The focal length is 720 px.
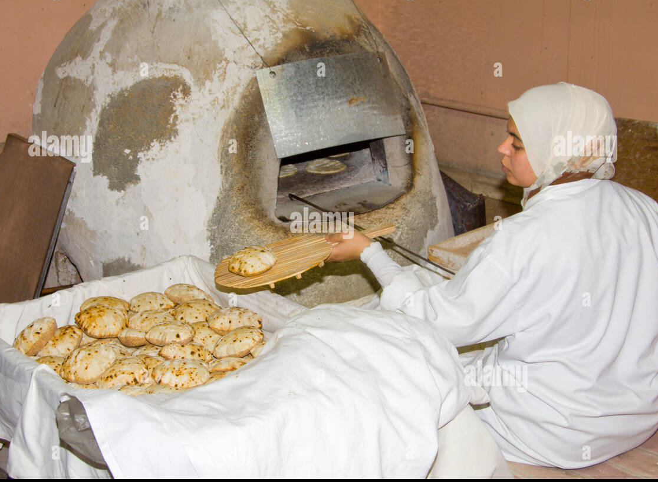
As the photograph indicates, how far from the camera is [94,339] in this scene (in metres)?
2.69

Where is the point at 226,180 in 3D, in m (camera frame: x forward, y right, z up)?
(3.49, -0.50, 0.29)

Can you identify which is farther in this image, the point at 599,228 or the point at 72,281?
the point at 72,281

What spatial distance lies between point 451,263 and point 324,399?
162 cm

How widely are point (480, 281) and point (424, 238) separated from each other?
1.93m

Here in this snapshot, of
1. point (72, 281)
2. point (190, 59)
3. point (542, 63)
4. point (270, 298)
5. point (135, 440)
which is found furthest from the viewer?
point (542, 63)

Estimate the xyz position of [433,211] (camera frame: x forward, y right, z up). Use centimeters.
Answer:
(409, 59, 17)

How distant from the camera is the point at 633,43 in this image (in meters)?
5.02

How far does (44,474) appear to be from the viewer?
211cm

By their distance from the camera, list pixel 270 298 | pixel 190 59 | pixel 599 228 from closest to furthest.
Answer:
pixel 599 228 < pixel 270 298 < pixel 190 59

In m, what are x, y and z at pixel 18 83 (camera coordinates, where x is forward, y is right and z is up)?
(4.61, -1.98, 1.00)

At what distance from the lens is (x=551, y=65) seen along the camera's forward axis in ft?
18.5

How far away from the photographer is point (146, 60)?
351 centimetres

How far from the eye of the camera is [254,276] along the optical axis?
2596 millimetres

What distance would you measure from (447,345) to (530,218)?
0.45m

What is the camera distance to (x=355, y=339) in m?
2.01

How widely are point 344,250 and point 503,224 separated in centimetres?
65

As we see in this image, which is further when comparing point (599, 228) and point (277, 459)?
point (599, 228)

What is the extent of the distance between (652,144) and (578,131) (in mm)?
3097

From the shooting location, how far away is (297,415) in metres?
1.79

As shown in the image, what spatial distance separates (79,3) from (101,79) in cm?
151

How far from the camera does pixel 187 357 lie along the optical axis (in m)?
2.51

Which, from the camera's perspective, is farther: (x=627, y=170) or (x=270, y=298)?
(x=627, y=170)
